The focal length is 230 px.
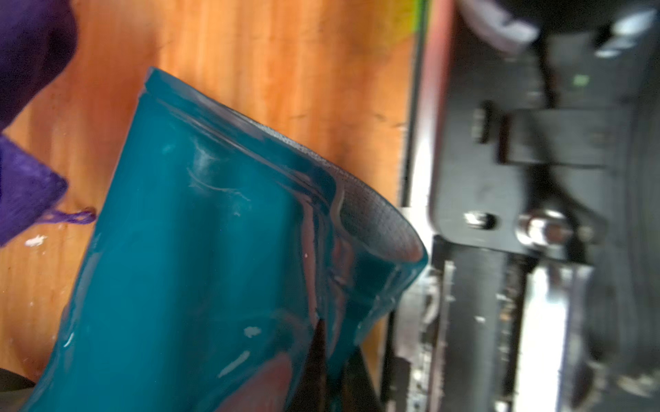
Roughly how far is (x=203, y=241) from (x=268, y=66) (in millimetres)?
94

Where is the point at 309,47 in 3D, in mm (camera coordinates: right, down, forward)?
(-12, -72, 117)

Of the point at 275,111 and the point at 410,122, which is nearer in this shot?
the point at 410,122

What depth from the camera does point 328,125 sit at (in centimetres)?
11.3

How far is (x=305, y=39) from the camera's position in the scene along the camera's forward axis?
11.8 cm

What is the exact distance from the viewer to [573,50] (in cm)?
7.5

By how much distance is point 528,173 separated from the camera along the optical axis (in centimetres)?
8.2

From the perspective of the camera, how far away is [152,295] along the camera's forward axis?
0.425ft

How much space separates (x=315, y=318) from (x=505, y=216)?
85mm

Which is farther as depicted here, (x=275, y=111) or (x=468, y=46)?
(x=275, y=111)

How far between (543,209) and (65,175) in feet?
0.96

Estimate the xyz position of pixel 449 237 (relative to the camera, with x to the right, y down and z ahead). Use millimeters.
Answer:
(46, 14, 91)

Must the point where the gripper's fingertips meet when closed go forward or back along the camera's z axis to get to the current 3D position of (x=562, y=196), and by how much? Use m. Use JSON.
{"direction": "back", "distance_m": 0.017}

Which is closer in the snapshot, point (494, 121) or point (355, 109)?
point (494, 121)

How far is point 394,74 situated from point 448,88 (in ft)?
0.08

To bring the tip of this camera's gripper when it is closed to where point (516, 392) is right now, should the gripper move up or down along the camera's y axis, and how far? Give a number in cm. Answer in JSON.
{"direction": "down", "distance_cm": 1.8}

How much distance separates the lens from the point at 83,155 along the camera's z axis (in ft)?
0.56

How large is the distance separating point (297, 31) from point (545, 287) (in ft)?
0.50

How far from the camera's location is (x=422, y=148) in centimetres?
9.8

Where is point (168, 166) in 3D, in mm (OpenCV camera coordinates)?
(-94, -17, 132)

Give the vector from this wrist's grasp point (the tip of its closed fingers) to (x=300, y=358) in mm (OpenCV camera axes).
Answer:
(-15, 16, 8)

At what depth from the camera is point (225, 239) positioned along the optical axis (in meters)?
0.12

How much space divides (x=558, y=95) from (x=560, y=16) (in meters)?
0.02

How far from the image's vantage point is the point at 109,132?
0.16 meters

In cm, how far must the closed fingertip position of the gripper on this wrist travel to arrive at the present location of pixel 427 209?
6.0
